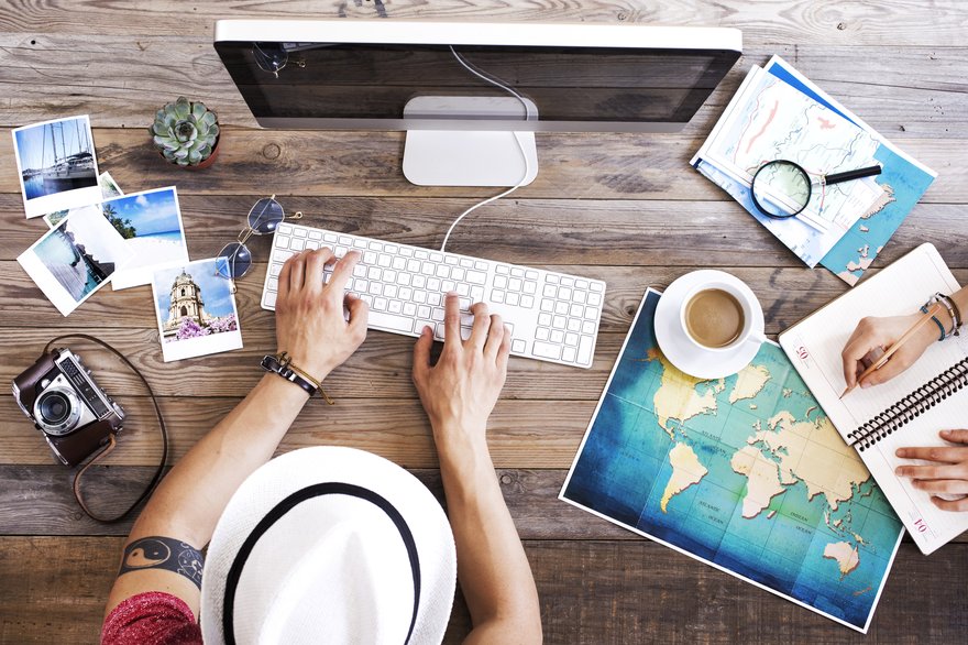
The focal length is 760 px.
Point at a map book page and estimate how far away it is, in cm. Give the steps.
Pixel: (738, 478)
Edge pixels: (603, 395), (887, 574)
Size in the image = √((887 − 603)² + (574 − 395)²) = 336 px
Actual size ≈ 43.8 cm
Depth = focal length × actual size / size in the image = 760 × 43.8 / 336 = 99.1 cm
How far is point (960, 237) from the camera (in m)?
1.029
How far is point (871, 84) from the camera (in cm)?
104.2
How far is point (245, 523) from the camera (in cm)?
72.9
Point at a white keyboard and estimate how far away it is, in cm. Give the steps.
Pixel: (433, 275)
Edge pixels: (272, 252), (595, 325)
Size in the image = √((595 − 272)² + (325 − 252)²) = 331 px
Actual size ≈ 43.2 cm
Depth = focal length × actual size / size in the image = 760 × 43.2 / 331 = 99.2 cm
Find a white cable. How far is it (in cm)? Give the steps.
Pixel: (515, 135)
Edge pixels: (442, 250), (499, 83)
Size in the image = √((499 − 442)² + (250 − 83)²) = 176 px
Actual size ≈ 23.2 cm
Depth = focal length × actual size / size in the image = 760 × 23.2 / 176 = 100.2 cm
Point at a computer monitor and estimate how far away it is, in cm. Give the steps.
Pixel: (474, 82)
Edge pixels: (232, 77), (712, 86)
Size in the image = √((712 − 232)² + (86 − 77)²) = 480 px
Actual size ≈ 51.5 cm
Depth = focal length × actual size / size in the image = 760 × 51.5 / 480 = 81.5 cm
